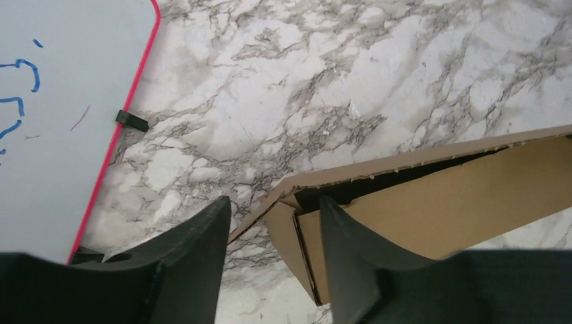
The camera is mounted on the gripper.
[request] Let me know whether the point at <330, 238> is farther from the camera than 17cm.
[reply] No.
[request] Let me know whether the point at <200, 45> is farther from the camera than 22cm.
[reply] Yes.
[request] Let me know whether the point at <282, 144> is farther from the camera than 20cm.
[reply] Yes.
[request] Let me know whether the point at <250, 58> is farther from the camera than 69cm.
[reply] No.
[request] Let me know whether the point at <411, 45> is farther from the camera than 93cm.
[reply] No.
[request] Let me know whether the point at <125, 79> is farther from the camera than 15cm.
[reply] Yes.
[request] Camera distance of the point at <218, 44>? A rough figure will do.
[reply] The camera is 37cm from the point at <218, 44>.
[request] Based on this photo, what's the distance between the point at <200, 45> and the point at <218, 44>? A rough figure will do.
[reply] I get 2cm.
